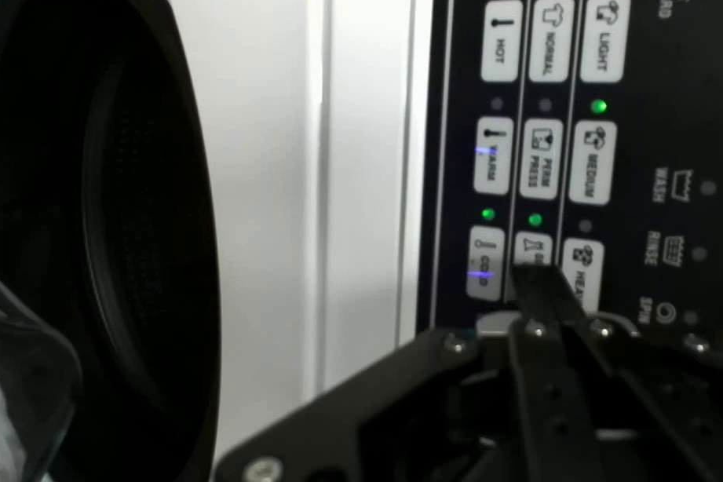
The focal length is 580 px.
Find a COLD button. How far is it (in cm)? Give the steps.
Location: (484, 263)
Edge pixels: (483, 300), (489, 227)
Span in pixels = sqrt((489 - 483)^2 + (300 - 227)^2) = 73 px
Physical span ≈ 2.5 cm
Distance from the camera = focal length * physical span / span in pixels = 580 * 2.5 / 73 = 19.9 cm
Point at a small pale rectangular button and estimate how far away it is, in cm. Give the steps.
Location: (542, 159)
Edge pixels: (538, 199), (544, 119)
Span in pixels = sqrt((544 - 538)^2 + (199 - 119)^2) = 80 px
Physical span ≈ 2.6 cm
Distance from the camera = focal length * physical span / span in pixels = 580 * 2.6 / 80 = 18.9 cm
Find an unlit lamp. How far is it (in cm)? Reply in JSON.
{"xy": [586, 225], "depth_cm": 18.0}
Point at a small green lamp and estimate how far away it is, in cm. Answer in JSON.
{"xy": [535, 219], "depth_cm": 18.9}
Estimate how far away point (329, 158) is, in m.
0.23
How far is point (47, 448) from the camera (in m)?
0.38
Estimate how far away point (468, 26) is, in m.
0.20
